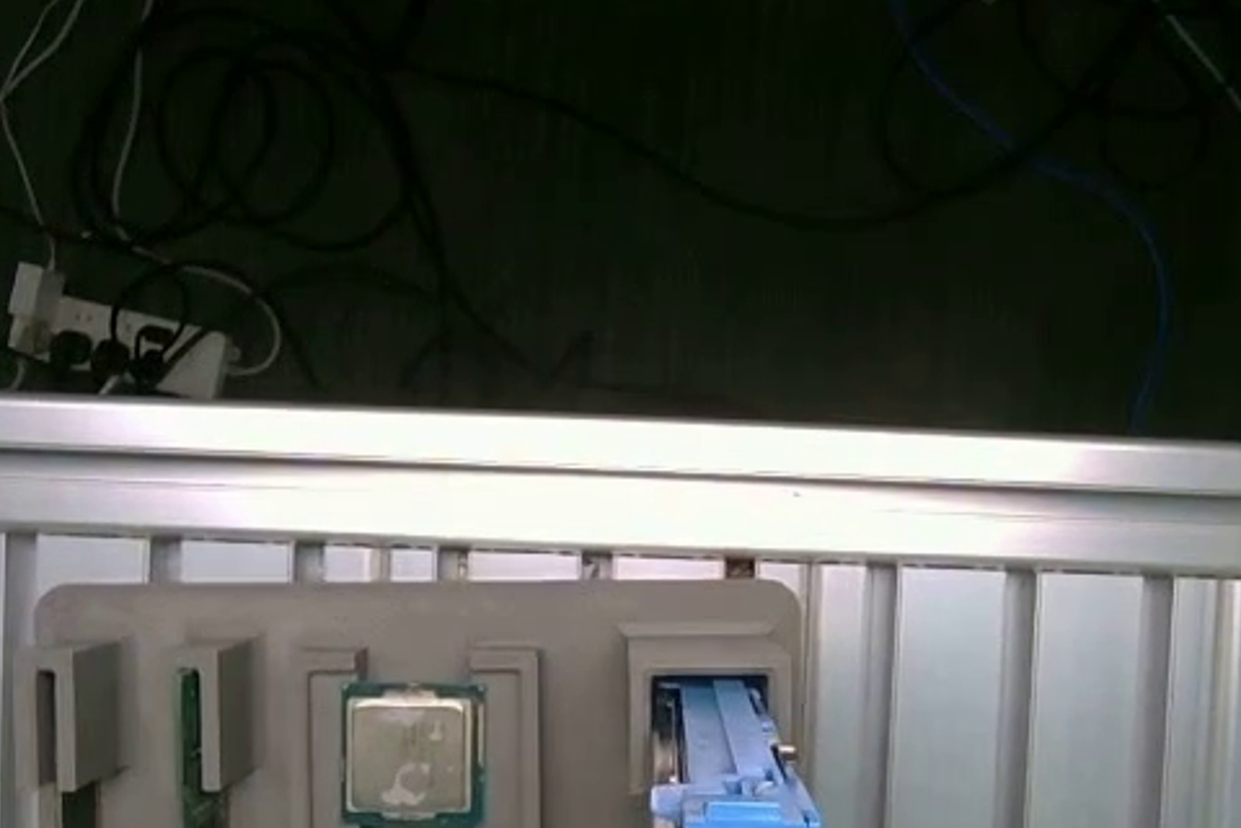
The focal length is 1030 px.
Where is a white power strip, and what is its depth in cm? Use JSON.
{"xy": [42, 311], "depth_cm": 104.7}
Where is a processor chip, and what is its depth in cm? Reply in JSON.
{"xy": [409, 733], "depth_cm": 26.1}
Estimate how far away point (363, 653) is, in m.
0.268
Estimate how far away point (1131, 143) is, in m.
1.098
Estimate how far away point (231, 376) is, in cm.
108.0
